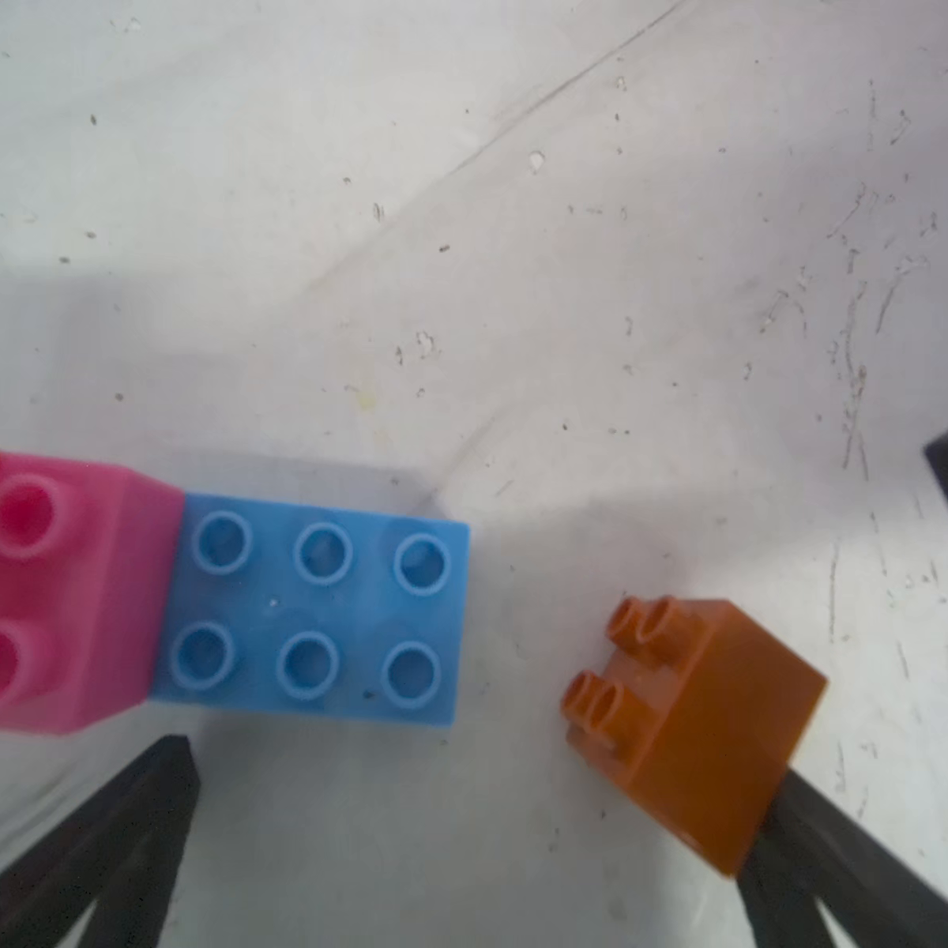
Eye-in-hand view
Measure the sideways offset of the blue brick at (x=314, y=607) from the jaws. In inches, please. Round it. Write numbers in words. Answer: left by one inch
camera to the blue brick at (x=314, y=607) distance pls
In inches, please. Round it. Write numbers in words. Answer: three inches
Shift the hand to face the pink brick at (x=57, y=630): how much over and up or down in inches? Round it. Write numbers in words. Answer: left by two inches; up by two inches
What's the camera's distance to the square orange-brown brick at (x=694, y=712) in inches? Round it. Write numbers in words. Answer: three inches
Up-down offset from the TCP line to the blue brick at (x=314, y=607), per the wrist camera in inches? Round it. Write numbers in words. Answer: up by one inch
